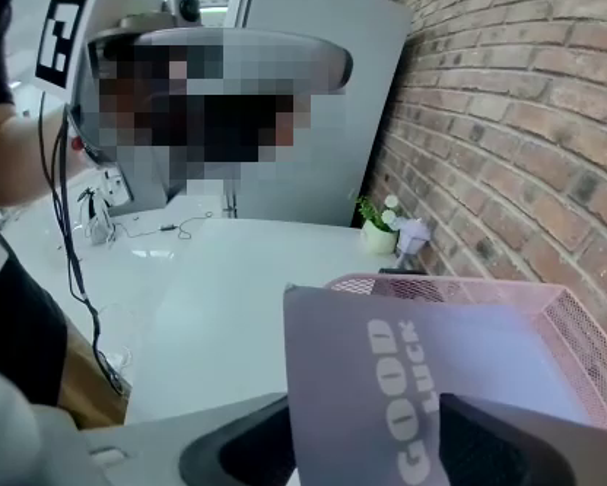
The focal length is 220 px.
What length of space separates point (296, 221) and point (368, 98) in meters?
0.546

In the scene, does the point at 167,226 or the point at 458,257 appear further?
the point at 167,226

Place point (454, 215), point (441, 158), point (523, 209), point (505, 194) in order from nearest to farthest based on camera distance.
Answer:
point (523, 209) → point (505, 194) → point (454, 215) → point (441, 158)

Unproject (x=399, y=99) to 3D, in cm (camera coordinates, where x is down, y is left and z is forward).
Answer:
(-56.3, -32.5, 74.5)

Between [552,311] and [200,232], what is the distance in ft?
2.892

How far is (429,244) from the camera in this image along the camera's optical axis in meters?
0.496

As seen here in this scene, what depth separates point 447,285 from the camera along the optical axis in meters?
0.155

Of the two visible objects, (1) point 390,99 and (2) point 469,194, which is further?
(1) point 390,99

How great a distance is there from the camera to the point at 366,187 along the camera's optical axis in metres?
1.031

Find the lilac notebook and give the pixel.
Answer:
[381,412]

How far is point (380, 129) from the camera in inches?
36.23

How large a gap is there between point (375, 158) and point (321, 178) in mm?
283

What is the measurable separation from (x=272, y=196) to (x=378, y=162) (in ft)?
1.522

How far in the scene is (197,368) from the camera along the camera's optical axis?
36.5 cm

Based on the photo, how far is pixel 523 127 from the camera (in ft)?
0.792

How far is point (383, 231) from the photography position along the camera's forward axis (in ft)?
2.012

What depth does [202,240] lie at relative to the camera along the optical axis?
0.701 meters

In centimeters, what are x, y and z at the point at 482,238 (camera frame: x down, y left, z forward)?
(-2.2, -32.4, 32.5)
